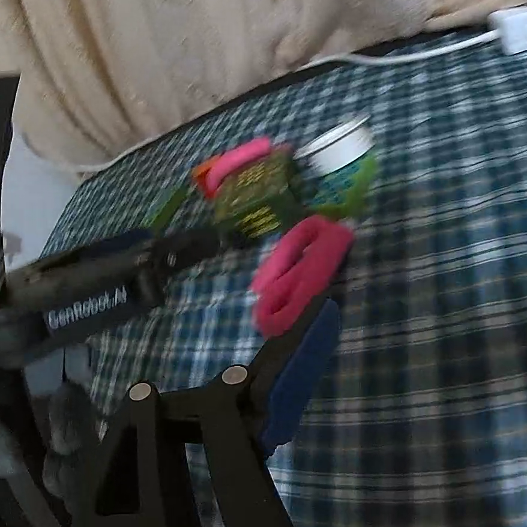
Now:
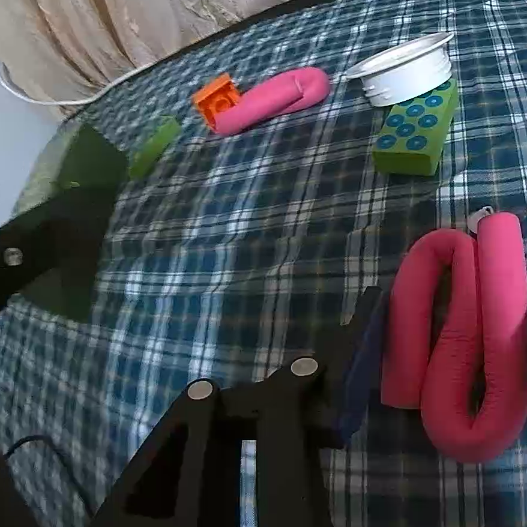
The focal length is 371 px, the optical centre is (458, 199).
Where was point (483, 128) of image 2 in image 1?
[394, 183]
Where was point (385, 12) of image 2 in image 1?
[339, 92]
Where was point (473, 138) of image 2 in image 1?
[385, 192]
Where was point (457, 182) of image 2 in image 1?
[366, 225]
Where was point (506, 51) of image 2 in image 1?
[423, 119]
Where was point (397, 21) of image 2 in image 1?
[347, 100]
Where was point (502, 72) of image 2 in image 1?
[416, 138]
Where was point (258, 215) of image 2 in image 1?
[242, 255]
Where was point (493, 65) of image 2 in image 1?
[411, 132]
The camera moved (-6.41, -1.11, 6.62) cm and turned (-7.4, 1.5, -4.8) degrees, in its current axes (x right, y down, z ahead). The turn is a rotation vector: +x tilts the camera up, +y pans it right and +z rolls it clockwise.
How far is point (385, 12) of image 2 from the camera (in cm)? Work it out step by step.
Same point in image 1: (339, 92)
Lens distortion: too large to triangulate
Depth by eye ≈ 30.2 cm
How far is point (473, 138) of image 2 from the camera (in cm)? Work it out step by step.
Same point in image 1: (385, 192)
Lens distortion: small
Without the rotation = (385, 192) rotated by (7.4, -1.5, 4.8) degrees = (377, 137)
Disparity in x = 377 − 473 = -96 px
Pixels from centre = 377 − 458 = -81 px
Depth = (focal length × move right − pixels from centre × move ahead) / disparity = (371 × (-6.41) − (-81) × 6.62) / (-96) = (-2378.11 − (-536.22)) / (-96) = -1841.89 / (-96) = 19.2 cm
